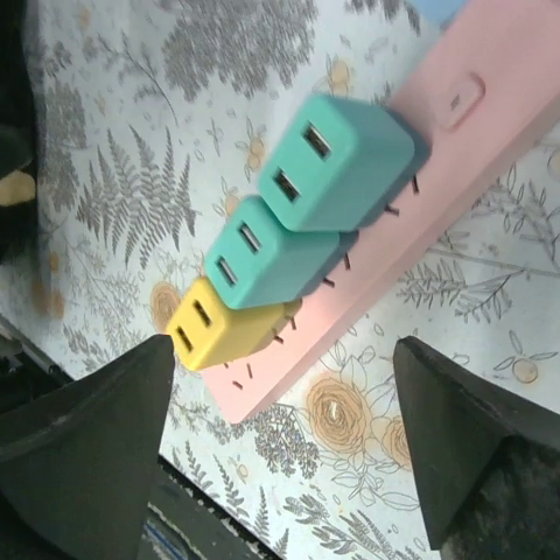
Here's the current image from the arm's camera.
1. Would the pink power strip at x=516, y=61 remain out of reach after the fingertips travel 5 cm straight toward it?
yep
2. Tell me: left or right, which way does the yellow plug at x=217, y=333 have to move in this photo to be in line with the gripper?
right
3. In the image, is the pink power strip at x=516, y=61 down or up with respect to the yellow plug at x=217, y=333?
up
